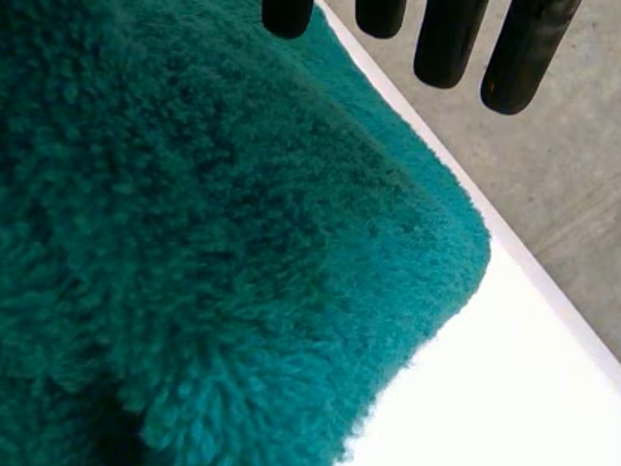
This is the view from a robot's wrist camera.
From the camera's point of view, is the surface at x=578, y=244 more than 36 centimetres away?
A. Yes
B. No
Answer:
A
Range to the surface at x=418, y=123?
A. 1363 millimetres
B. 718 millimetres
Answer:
B
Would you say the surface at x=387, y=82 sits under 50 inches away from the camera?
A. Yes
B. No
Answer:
A
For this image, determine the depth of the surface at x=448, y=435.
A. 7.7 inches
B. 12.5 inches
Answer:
A
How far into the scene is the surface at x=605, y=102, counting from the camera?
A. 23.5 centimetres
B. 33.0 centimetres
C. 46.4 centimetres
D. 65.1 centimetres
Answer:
D
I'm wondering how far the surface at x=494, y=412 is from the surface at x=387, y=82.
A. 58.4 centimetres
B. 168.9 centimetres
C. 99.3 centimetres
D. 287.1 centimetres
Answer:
A
